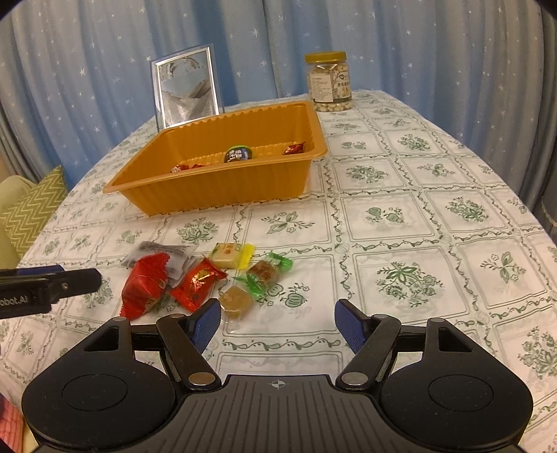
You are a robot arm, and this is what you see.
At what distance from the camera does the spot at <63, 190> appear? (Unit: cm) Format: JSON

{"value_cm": 77.6}

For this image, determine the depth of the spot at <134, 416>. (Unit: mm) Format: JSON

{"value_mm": 39}

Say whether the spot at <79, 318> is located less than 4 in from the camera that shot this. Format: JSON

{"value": false}

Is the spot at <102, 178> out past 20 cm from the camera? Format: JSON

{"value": true}

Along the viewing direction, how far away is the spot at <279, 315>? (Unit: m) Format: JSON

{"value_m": 0.186}

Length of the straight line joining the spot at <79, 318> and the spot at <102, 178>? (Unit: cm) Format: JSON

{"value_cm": 38.3}

